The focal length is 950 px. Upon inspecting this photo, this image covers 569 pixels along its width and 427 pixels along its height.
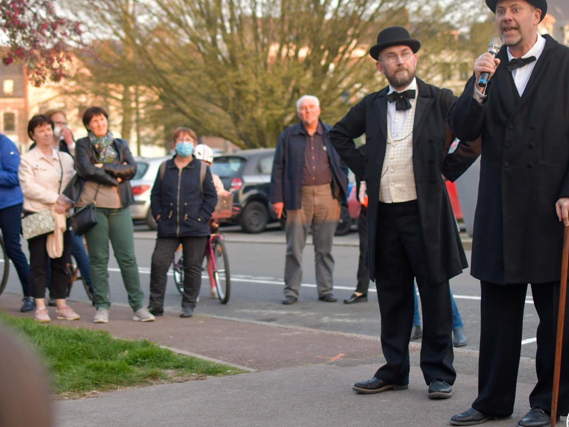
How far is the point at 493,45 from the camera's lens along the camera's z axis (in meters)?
4.32

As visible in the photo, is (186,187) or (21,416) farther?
(186,187)

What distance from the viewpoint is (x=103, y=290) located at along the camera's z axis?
856 cm

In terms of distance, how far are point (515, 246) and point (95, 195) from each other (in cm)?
483

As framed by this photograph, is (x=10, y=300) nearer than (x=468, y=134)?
No

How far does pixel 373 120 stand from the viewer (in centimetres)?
555

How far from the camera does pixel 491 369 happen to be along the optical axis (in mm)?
4687

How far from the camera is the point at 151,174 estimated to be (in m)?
21.8

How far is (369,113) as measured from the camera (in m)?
5.61

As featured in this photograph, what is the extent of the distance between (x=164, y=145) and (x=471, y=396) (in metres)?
44.2

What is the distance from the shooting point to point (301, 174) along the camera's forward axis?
1009 cm

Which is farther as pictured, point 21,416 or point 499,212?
point 499,212

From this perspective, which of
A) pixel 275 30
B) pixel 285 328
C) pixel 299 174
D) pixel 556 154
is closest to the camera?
pixel 556 154

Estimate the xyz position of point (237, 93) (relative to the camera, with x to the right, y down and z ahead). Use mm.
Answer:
(-1454, -3726, 29357)

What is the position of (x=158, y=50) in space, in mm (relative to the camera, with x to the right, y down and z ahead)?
(-3919, -5077, 29272)

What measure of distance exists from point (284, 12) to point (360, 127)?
77.1 feet

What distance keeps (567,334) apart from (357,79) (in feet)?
82.9

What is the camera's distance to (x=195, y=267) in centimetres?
919

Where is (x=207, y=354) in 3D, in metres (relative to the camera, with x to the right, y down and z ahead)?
(-0.57, 1.03, 6.91)

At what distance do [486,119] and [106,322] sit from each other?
4.87m

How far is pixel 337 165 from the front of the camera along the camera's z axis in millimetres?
10147

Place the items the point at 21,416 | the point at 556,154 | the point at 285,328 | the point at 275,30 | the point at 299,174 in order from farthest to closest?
the point at 275,30, the point at 299,174, the point at 285,328, the point at 556,154, the point at 21,416

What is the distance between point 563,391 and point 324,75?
84.8ft
